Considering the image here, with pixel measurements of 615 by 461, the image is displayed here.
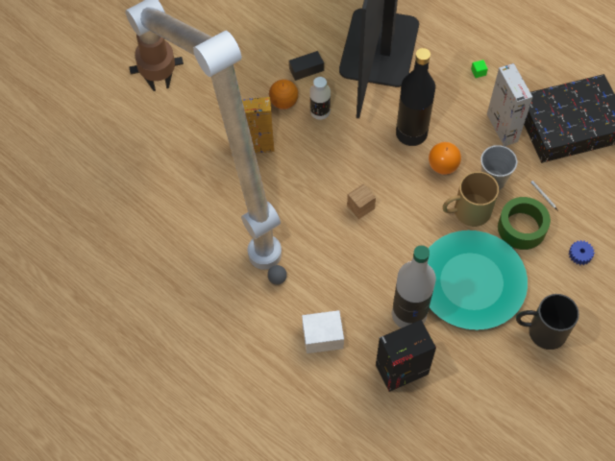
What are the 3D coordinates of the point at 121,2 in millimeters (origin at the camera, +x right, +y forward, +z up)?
(-476, 2540, 585)

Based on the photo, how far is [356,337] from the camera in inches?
83.06

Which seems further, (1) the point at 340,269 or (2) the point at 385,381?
(1) the point at 340,269

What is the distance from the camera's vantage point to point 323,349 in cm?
208.3

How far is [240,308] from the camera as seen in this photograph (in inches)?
84.41

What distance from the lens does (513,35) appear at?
2475 mm

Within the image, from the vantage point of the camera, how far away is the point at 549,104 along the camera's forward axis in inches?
90.77

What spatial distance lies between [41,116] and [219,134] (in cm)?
43.3

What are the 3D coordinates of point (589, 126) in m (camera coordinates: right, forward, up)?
(0.647, 2.276, 0.239)

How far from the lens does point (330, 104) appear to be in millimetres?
2340

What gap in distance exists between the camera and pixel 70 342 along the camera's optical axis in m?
2.11

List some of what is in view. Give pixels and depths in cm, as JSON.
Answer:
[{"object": "bottle", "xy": [413, 289], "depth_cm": 194.2}, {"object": "monitor", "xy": [388, 46], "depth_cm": 240.5}]

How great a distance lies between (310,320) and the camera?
2068 millimetres

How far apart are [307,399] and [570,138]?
0.85 m

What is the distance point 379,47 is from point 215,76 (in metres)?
0.85

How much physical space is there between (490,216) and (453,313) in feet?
0.84

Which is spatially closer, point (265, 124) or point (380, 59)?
point (265, 124)

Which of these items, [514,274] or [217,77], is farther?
[514,274]
